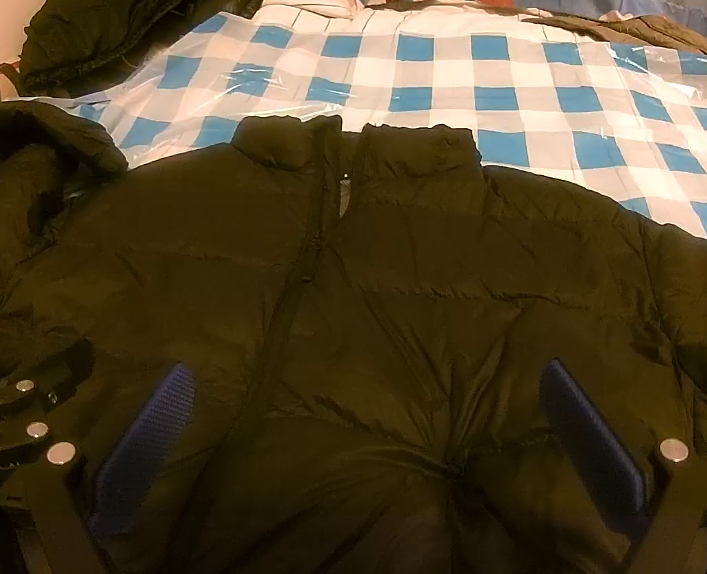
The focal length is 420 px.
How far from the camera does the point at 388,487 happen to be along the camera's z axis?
168 mm

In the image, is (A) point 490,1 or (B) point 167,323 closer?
(B) point 167,323

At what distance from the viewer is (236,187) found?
14.08 inches

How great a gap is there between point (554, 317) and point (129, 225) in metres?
0.325

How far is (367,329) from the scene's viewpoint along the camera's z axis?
0.240 meters

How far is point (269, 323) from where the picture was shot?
25.2 cm

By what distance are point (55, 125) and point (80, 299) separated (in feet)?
0.667

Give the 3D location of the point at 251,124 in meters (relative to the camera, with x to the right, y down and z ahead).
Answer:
(-0.108, -0.167, 0.408)

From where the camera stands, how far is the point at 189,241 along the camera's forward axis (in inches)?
11.99

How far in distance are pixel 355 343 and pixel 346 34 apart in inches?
22.04

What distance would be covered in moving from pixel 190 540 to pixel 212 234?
8.90 inches

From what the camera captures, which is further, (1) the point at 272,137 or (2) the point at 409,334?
(1) the point at 272,137

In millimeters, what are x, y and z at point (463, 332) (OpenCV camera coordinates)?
(61, 26, 230)

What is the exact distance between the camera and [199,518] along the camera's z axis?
0.153 m

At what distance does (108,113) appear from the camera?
467 mm

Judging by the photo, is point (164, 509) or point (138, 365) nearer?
point (164, 509)

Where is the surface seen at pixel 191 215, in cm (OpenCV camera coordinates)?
(-13.5, -5.7, 32.8)

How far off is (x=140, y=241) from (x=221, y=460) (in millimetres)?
201

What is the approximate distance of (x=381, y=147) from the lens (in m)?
0.374

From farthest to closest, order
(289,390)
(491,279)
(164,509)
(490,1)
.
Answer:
(490,1) → (491,279) → (289,390) → (164,509)

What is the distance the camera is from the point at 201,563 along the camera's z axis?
0.139 metres

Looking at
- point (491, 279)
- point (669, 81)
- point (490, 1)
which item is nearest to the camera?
point (491, 279)

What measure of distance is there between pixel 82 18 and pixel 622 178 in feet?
2.759
